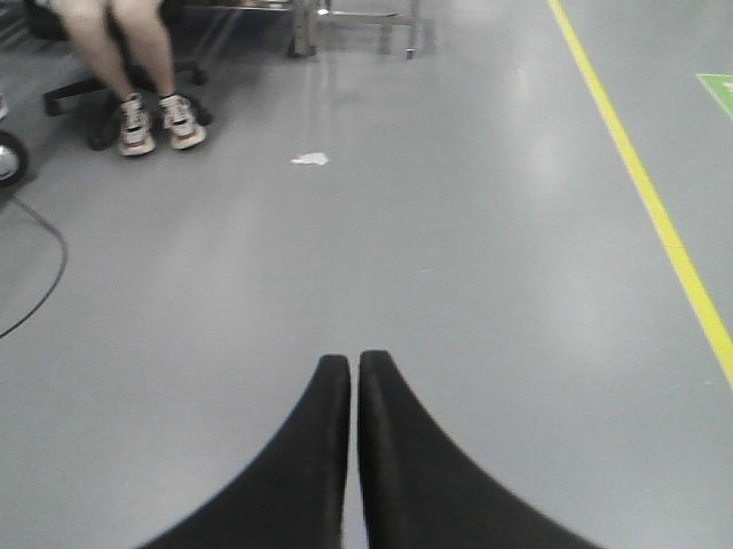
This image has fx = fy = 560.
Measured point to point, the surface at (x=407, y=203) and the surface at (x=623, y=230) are sixty-six centimetres apart.
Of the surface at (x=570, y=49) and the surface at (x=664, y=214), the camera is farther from the surface at (x=570, y=49).
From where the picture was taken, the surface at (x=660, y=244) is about one hundred sixty-nine centimetres away.
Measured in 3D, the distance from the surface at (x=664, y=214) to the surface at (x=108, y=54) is one hundred eighty-five centimetres.
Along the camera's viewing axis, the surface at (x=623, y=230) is one hundred seventy-three centimetres out.
